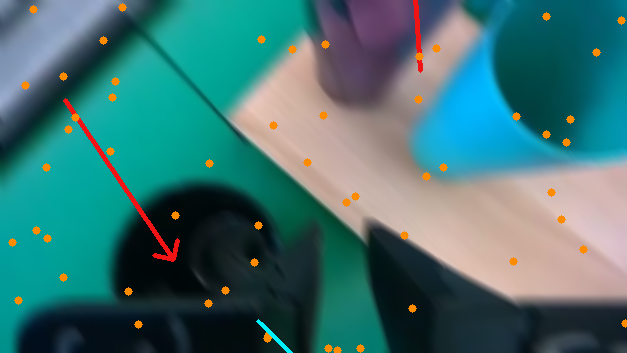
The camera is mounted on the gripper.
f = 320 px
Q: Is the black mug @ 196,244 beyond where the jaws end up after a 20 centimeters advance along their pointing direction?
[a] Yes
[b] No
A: b
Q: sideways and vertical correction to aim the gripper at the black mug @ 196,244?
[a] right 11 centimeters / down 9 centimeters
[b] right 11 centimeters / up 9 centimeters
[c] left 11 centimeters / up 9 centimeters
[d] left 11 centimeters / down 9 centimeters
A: d
